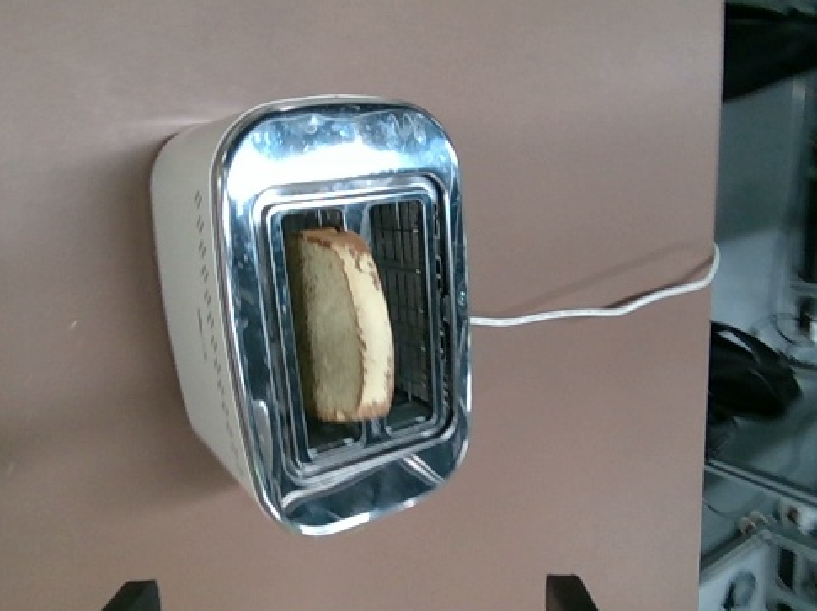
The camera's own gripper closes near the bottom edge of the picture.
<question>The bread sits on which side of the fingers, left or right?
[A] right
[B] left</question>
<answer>[B]</answer>
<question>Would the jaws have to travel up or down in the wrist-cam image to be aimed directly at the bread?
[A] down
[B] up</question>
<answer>[B]</answer>
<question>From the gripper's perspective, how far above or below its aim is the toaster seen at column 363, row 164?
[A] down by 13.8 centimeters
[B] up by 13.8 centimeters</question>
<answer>[B]</answer>
